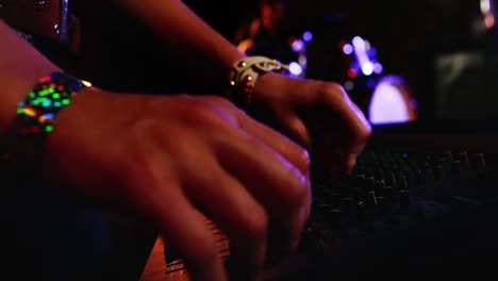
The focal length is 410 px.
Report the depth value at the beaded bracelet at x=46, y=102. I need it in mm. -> 313 mm.
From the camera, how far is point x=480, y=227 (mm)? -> 294 mm.
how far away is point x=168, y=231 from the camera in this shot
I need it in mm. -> 293 mm.
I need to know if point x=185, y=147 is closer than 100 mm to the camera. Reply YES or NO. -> NO.
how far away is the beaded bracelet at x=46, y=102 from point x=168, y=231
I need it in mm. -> 137 mm.
